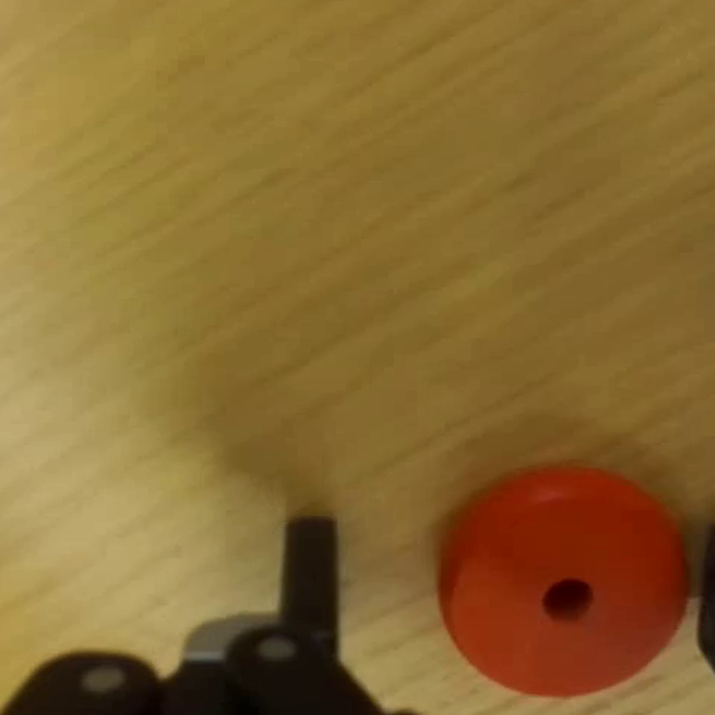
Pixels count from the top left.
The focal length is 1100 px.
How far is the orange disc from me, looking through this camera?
approx. 157 millimeters

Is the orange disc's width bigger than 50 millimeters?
nope

